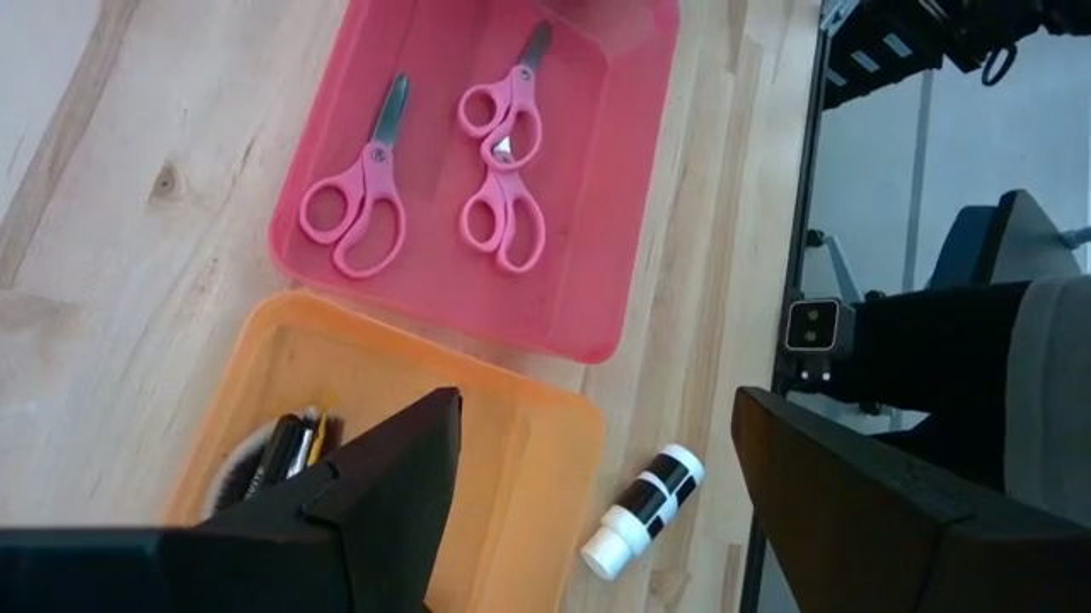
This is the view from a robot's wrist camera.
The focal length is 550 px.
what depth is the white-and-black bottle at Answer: 35.7 centimeters
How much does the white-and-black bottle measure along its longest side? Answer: 10.3 centimeters
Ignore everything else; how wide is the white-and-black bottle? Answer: 3.3 centimeters
